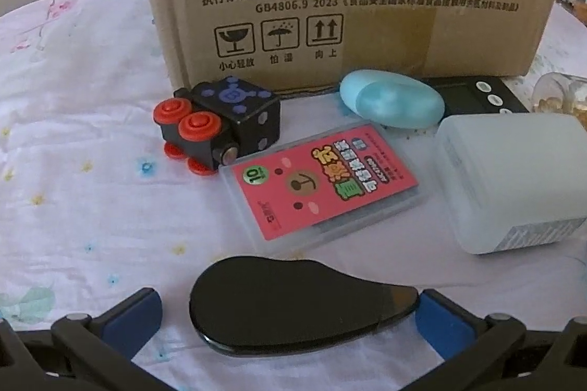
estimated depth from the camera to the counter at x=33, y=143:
0.202 meters.
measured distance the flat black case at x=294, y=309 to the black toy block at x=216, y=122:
0.090 meters.
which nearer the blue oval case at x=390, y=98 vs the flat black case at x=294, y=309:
The flat black case.
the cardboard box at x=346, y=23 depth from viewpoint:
0.192 meters.
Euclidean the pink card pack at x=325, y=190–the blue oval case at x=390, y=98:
0.059 meters.
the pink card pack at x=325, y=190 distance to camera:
0.173 meters.
